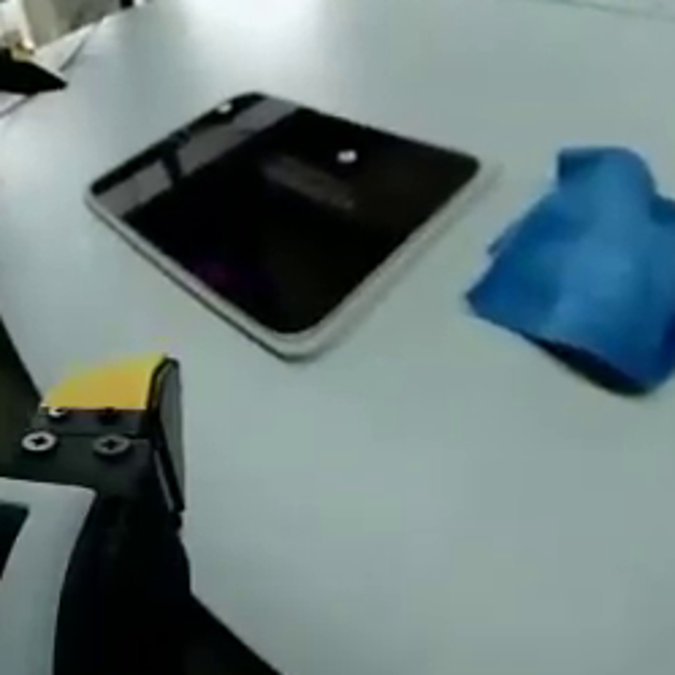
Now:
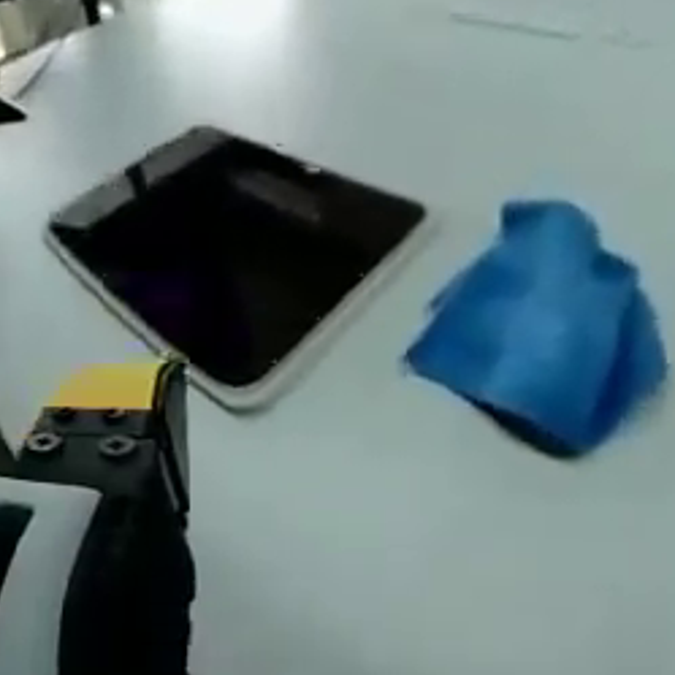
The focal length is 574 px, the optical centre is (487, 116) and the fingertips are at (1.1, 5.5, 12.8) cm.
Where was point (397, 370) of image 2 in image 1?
[457, 310]
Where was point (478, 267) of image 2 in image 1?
[534, 213]
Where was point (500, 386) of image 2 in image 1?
[561, 324]
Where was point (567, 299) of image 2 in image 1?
[630, 238]
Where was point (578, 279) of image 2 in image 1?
[639, 221]
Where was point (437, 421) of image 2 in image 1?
[495, 362]
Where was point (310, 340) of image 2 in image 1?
[365, 286]
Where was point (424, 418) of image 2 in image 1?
[481, 360]
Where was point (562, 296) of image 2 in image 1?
[625, 235]
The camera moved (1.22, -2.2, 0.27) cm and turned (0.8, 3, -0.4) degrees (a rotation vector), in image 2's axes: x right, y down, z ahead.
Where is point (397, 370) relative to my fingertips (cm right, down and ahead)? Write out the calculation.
Match in image 1: (457, 310)
Lens distortion: too large to triangulate
Estimated depth ≈ 23.1 cm
Right of the camera ≈ -3.9 cm
Down from the camera ≈ 11.1 cm
Offset = (right, down, depth) - fingertips = (-3.9, 11.1, 23.1) - (1.1, 5.5, 12.8) = (-5.0, 5.6, 10.3) cm
Would the fingertips close on that exact spot? no
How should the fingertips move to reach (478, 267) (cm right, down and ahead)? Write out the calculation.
Match in image 1: (534, 213)
Lens distortion: small
Corrected for the turn = (534, 213) rotated by (-0.8, -3, 0.4) degrees = (503, 221)
Parallax in y = 221 - 267 = -46 px
Pixels from centre = 221 - 116 = 105 px
Depth = (focal length × move down - pixels from centre × move ahead) / parallax = (574 × (-2.2) - 105 × 0.27) / (-46) = (-1262.8 - 28.35) / (-46) = -1291.15 / (-46) = 28.1 cm
Right of the camera = (x - centre x) × depth / focal length = (478 - 487) × 28.1 / 574 = -0.4 cm
Down from the camera = (y - centre y) × depth / focal length = (267 - 116) × 28.1 / 574 = 7.4 cm
Offset = (right, down, depth) - fingertips = (-0.4, 7.4, 28.1) - (1.1, 5.5, 12.8) = (-1.5, 1.9, 15.3) cm
Would the fingertips close on that exact spot? no
